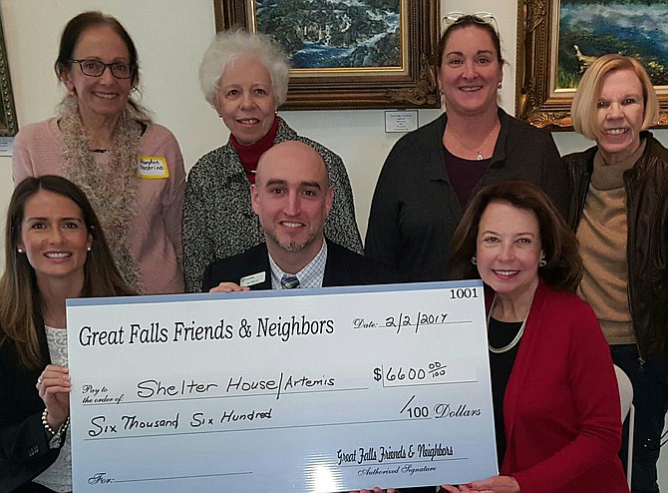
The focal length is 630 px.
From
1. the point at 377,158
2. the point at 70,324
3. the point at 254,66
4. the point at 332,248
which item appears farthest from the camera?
the point at 377,158

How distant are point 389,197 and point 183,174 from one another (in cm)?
86

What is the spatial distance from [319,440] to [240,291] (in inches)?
17.4

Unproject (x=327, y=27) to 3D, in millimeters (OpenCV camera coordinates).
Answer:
(-32, -1085, 3133)

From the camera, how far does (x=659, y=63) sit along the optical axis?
10.4ft

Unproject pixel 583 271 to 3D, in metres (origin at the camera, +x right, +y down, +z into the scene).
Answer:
(0.99, 0.10, 2.51)

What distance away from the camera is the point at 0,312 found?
191cm

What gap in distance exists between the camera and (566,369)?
1.72 metres

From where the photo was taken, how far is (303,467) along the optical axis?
166 cm

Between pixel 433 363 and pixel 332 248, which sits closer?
pixel 433 363

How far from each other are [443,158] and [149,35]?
70.1 inches

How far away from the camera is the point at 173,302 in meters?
1.66

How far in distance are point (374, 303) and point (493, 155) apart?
925 mm

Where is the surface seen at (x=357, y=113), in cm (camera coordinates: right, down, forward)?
(12, -70, 330)

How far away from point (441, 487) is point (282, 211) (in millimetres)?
933

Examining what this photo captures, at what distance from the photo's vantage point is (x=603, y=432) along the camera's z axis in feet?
5.53

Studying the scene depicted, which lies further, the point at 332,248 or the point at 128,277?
the point at 128,277

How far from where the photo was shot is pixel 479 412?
1.68 metres

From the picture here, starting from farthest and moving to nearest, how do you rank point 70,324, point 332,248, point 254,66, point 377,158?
1. point 377,158
2. point 254,66
3. point 332,248
4. point 70,324

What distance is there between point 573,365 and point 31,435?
151 centimetres

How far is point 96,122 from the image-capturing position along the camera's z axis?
2.41 m

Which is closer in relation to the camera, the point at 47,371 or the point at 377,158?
the point at 47,371

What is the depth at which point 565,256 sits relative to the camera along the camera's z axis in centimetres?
181
